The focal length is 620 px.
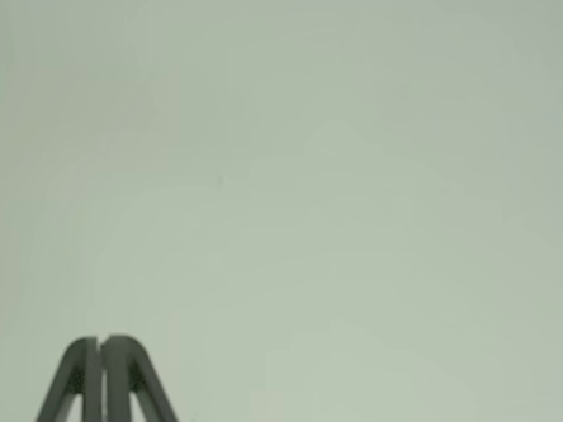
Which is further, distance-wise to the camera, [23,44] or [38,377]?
[38,377]

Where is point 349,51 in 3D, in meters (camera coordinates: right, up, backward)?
(0.058, 0.149, -0.657)

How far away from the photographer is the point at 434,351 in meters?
0.817

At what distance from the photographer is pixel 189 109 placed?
0.636 meters

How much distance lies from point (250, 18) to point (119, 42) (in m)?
0.122

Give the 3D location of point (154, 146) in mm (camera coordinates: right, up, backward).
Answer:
(-127, 68, -639)

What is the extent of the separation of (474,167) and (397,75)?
0.444 feet

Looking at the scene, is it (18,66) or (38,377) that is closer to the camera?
(18,66)

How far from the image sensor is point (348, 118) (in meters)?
0.682

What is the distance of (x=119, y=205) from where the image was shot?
2.138 feet

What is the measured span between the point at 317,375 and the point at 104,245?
12.55 inches

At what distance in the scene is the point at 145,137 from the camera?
63.3cm

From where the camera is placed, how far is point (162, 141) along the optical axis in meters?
0.640

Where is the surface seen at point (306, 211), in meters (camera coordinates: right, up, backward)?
(0.024, -0.001, -0.708)

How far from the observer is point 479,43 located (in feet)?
2.250

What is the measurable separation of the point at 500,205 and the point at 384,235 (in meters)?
0.122

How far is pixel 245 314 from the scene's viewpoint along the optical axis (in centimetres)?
74.0

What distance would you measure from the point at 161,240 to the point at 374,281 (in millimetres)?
249

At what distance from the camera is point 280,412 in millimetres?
806

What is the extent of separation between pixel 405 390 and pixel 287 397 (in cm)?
14.7
